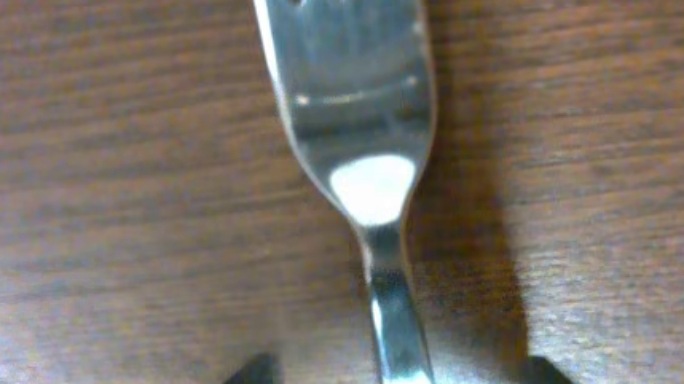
> Can you tell how far the spot at 208,246 is from the camera?
[a] 9.6 centimeters [b] 14.5 centimeters
a
> Is the spot at 348,305 more distant from the camera than 5.3 centimeters?
[a] No [b] Yes
b
> Distance from camera to the spot at 627,203: does it exceed 4 centimeters?
[a] No [b] Yes
b
> How far from the spot at 361,239 is the spot at 442,160?
[a] 2.0 centimeters [b] 3.1 centimeters
a
> Camera distance of the spot at 597,309?
[a] 5.0 centimeters [b] 31.8 centimeters [c] 9.3 centimeters [d] 17.2 centimeters
c
> I want to know how far the spot at 348,305 is from the spot at 448,96.
[a] 2.1 centimeters [b] 4.2 centimeters [c] 8.2 centimeters
b
> Depth reading at the spot at 361,239?
[a] 4.3 centimeters [b] 2.0 centimeters [c] 9.1 centimeters
c
